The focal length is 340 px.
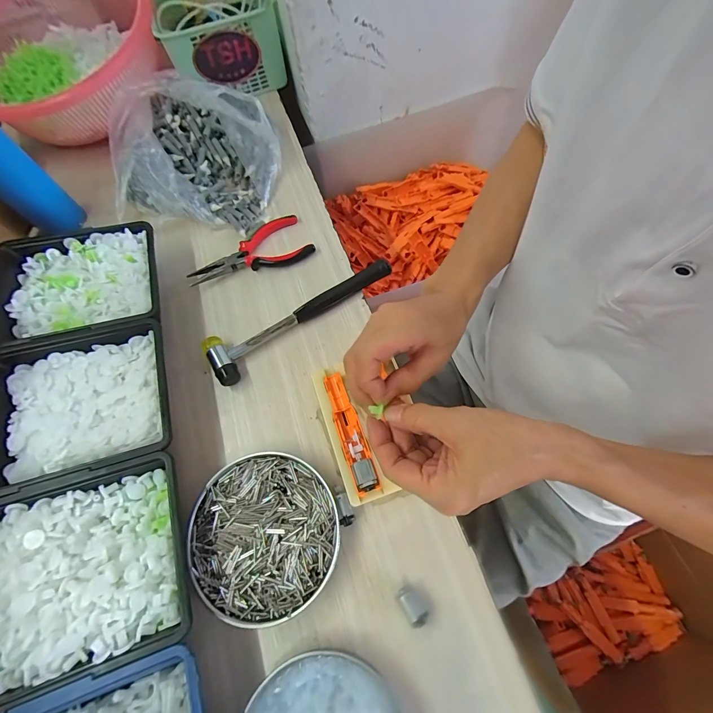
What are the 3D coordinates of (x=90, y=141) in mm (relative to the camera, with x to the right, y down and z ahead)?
(-439, -355, 567)

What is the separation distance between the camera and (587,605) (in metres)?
0.66

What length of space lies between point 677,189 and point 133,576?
1.456ft

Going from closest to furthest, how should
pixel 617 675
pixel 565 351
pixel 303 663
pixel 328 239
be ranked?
1. pixel 303 663
2. pixel 565 351
3. pixel 328 239
4. pixel 617 675

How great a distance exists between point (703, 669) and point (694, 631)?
0.308 ft

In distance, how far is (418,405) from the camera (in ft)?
0.85

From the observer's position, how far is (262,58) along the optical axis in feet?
1.85

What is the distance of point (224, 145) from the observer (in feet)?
1.70

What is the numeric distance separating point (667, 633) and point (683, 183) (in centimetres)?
83.9

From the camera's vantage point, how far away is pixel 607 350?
30.5 centimetres

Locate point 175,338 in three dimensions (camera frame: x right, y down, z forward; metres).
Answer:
(-0.228, -0.022, 0.431)

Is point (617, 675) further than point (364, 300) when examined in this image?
Yes

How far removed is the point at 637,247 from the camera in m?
0.22

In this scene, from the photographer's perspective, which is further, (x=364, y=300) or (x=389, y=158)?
(x=389, y=158)

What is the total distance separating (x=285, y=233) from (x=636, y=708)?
0.88m

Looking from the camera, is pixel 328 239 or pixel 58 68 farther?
pixel 58 68

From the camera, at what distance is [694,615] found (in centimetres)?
62.5

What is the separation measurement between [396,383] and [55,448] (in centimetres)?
31.8

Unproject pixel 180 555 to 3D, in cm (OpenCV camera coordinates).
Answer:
(-14.7, 16.6, 28.7)

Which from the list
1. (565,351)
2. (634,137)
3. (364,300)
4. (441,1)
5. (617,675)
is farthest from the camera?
(617,675)

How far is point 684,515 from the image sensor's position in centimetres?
21.8

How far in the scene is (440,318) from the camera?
276mm

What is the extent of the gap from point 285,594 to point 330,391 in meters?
0.18
